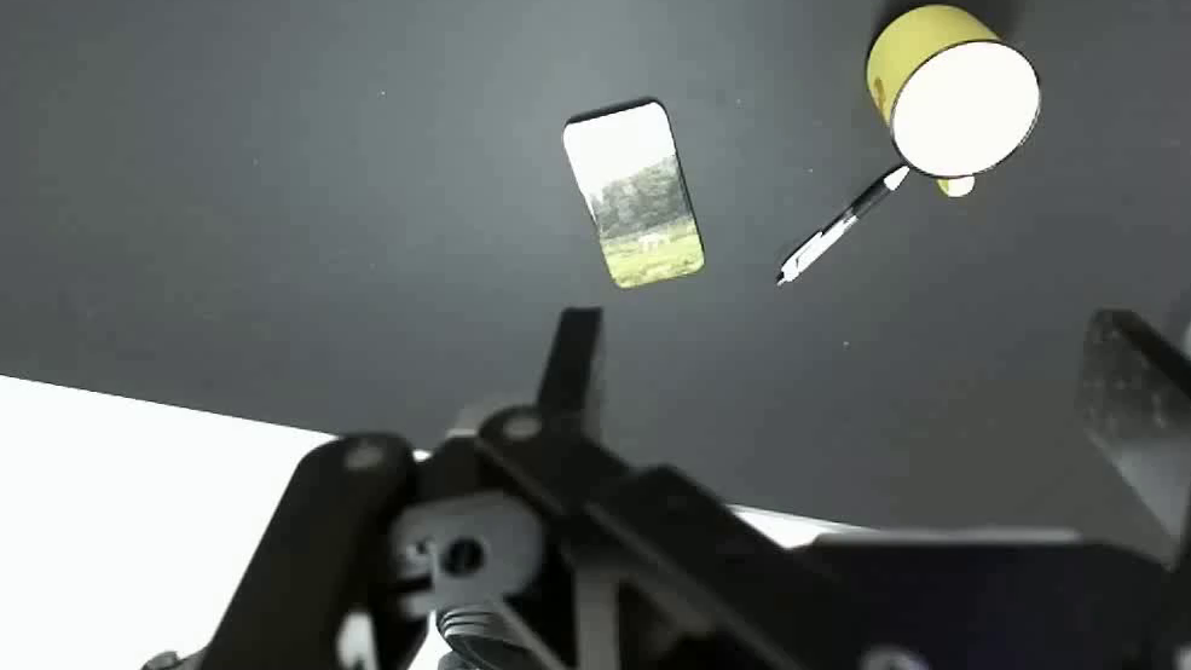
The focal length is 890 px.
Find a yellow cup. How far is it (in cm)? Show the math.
Pixel: (948, 79)
Opposite edges: (884, 29), (1009, 154)
Apparent span = sqrt((1009 - 884)^2 + (154 - 29)^2) = 177 px
True span ≈ 11.8 cm
Distance = focal length * true span / apparent span = 890 * 11.8 / 177 = 59.3 cm
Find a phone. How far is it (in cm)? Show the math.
Pixel: (620, 148)
Opposite edges: (587, 208), (683, 182)
Apparent span = sqrt((683 - 587)^2 + (208 - 182)^2) = 99 px
True span ≈ 7.5 cm
Distance = focal length * true span / apparent span = 890 * 7.5 / 99 = 67.4 cm
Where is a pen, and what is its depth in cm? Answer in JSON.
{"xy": [878, 190], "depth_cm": 68.3}
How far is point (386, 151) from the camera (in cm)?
64.0
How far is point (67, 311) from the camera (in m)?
0.697
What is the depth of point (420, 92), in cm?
61.7
